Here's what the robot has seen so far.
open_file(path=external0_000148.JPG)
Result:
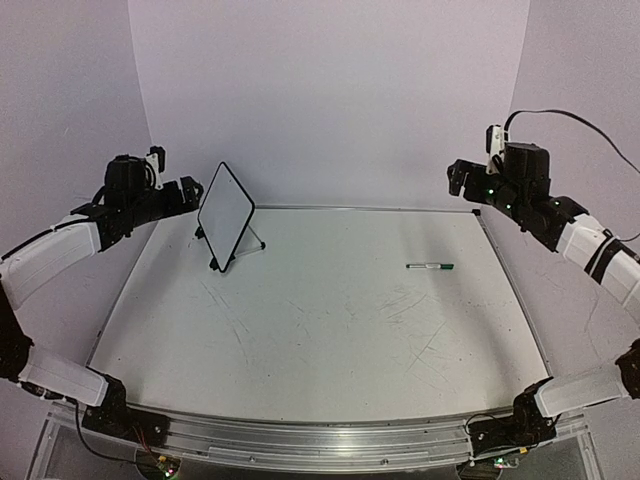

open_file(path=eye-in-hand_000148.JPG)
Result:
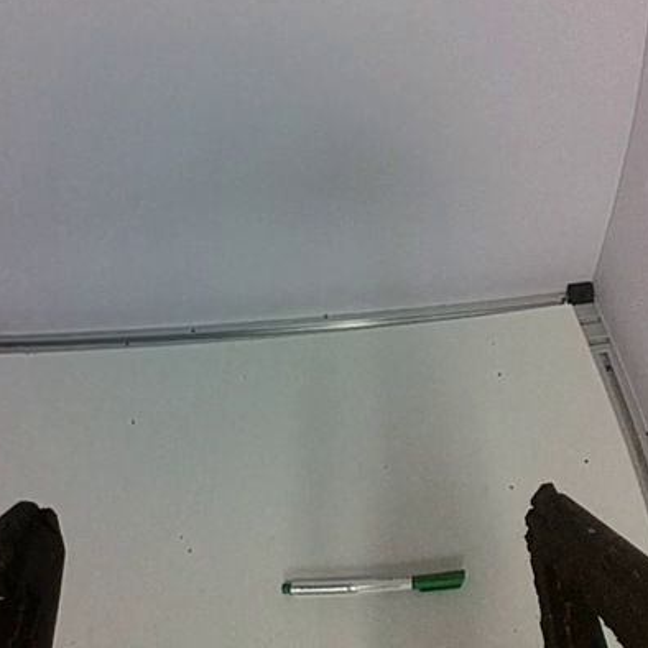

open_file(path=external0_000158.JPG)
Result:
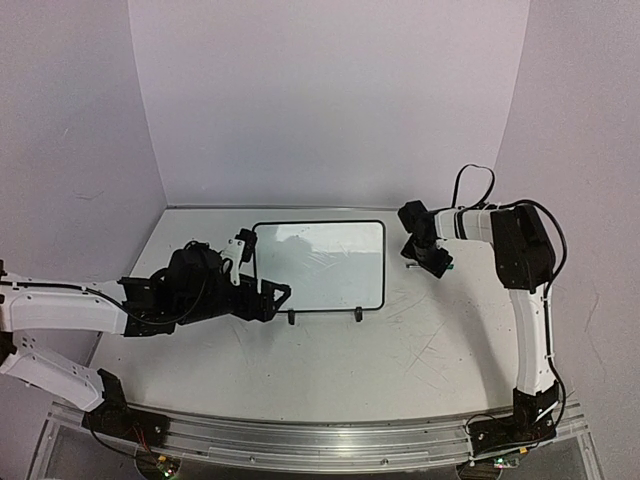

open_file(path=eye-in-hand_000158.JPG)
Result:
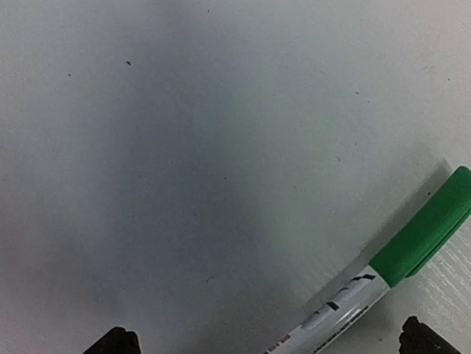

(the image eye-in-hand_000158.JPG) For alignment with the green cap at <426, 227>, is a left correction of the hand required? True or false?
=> false
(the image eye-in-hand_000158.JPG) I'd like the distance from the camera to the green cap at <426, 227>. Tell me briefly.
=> The distance between the lens and the green cap at <426, 227> is 9.6cm.
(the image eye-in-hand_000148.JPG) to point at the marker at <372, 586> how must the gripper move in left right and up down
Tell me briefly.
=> The end effector points straight at the marker at <372, 586> after shifting 6.2cm right and 30.8cm down.
